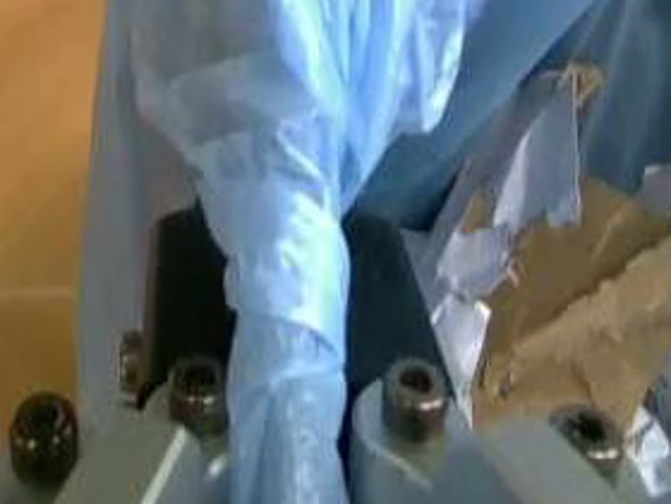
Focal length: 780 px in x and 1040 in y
[request] Check whether the distance from the camera to the surface at (410,27) exceeds 0.059 meters.
[reply] Yes
[request] Check whether the distance from the camera to the surface at (61,176) exceeds 0.22 meters.
[reply] Yes
[request] Check whether the distance from the camera to the surface at (51,142) exceeds 1 meter.
[reply] No
[request] Check whether the distance from the camera to the surface at (70,51) exceeds 0.45 meters.
[reply] Yes
[request] Check whether the distance from the camera to the surface at (509,294) exceeds 0.27 meters.
[reply] No
[request] Check whether the distance from the camera to the surface at (116,490) exceeds 0.03 meters.
[reply] Yes
[request] The surface at (51,142) to the surface at (70,51), how far?
[reply] Roughly 0.067 meters
[request] I'm checking: the surface at (387,99) further than 0.05 meters from the camera?
[reply] Yes
